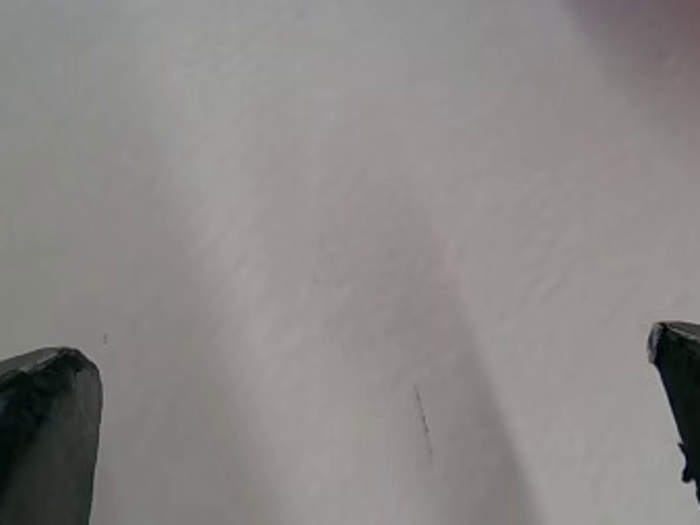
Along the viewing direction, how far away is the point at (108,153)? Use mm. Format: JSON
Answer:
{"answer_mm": 166}
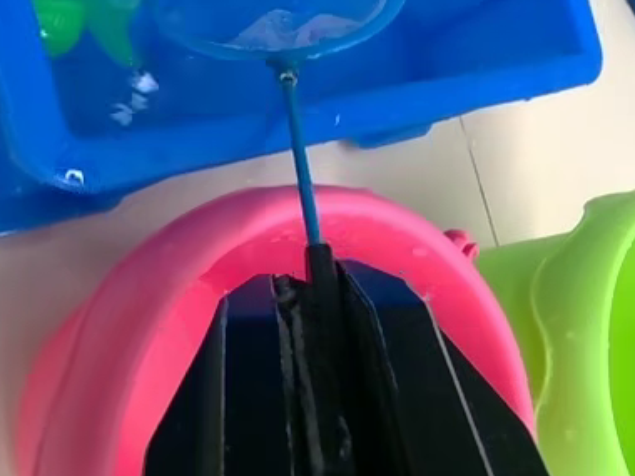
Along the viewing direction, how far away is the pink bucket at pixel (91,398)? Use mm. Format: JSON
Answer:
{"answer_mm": 110}
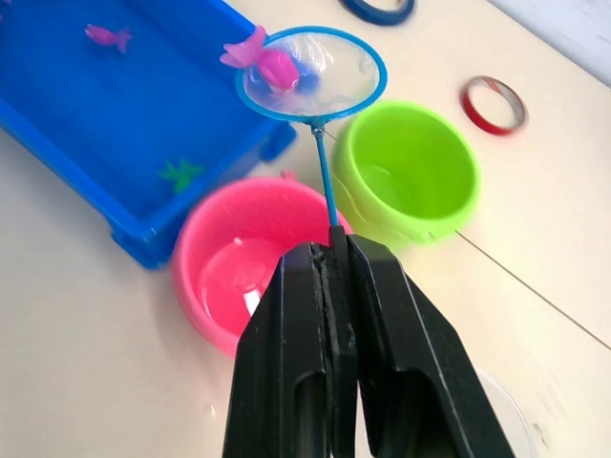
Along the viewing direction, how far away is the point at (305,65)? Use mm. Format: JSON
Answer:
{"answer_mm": 199}
